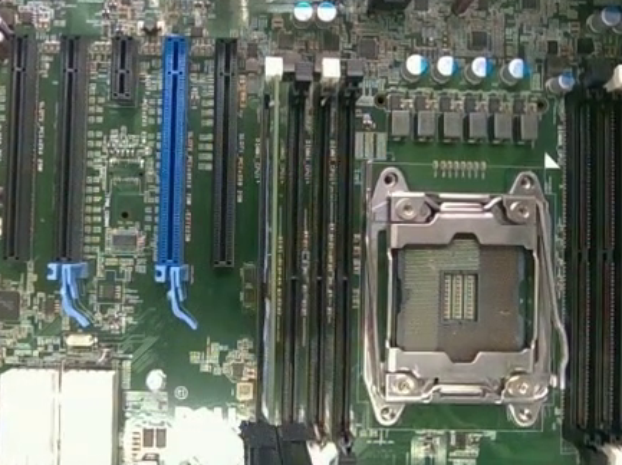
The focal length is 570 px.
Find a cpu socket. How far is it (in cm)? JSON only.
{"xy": [460, 315], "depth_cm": 22.6}
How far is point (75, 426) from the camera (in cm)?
21.6
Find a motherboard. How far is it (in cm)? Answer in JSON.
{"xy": [272, 181], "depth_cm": 21.1}
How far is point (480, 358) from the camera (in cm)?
22.3
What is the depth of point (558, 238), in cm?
23.1
